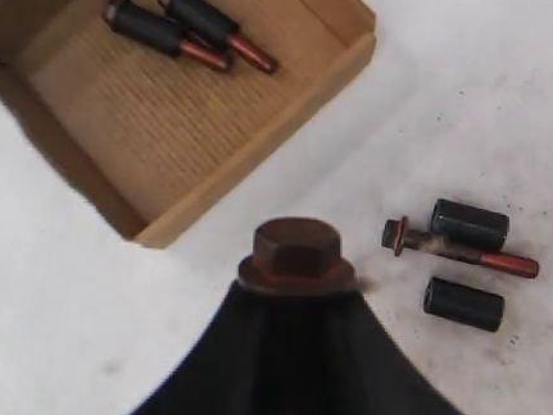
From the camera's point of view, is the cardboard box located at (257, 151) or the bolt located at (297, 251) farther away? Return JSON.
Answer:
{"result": "cardboard box"}
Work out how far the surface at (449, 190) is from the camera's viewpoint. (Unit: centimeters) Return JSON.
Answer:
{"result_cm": 35.5}
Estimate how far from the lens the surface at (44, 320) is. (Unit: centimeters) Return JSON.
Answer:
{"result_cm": 37.0}
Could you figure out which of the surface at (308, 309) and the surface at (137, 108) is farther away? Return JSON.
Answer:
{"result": "surface at (137, 108)"}
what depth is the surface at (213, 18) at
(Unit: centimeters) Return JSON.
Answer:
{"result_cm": 36.8}
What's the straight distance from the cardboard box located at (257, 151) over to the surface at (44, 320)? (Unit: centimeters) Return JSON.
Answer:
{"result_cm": 15.5}
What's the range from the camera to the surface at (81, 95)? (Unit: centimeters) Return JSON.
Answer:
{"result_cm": 38.9}
